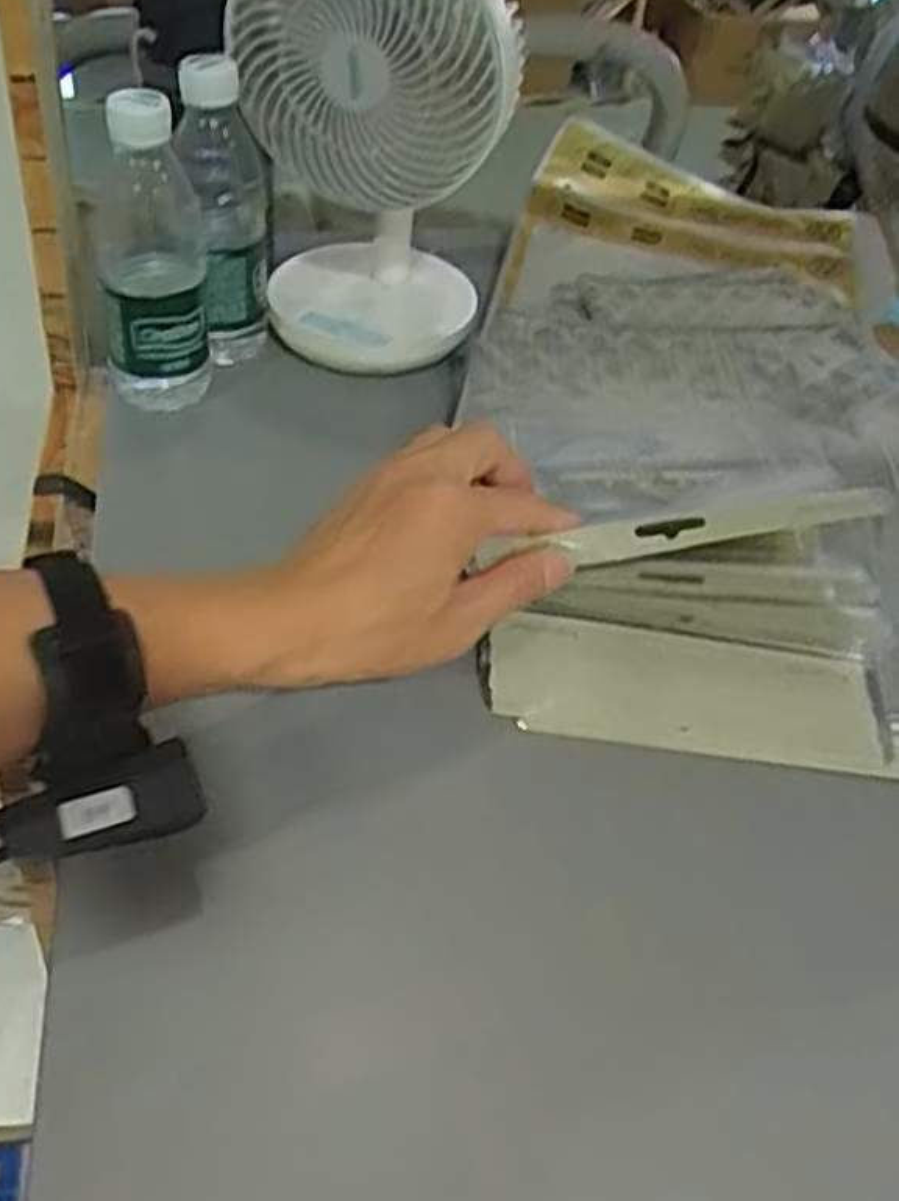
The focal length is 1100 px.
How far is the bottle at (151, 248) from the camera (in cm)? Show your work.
Edge pixels: (130, 87), (167, 411)
Real size: about 18.2 cm
Size in the image = sqrt((167 - 130)^2 + (411 - 87)^2) = 326 px
Depth = focal length * real size / size in the image = 1100 * 18.2 / 326 = 61.4 cm
